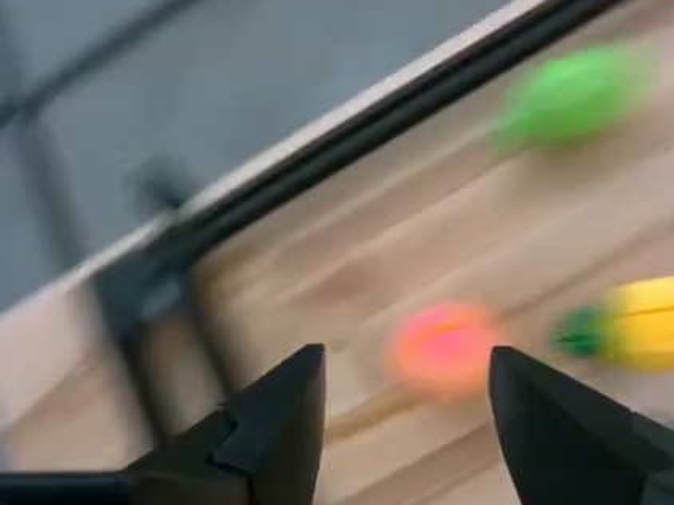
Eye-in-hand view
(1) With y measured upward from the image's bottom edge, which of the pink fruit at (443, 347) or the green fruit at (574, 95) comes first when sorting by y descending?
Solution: the green fruit
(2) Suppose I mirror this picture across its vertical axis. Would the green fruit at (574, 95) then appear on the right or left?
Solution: left
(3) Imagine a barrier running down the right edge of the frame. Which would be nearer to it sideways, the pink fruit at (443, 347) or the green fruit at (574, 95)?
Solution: the green fruit
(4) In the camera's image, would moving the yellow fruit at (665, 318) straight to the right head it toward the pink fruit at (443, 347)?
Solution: no
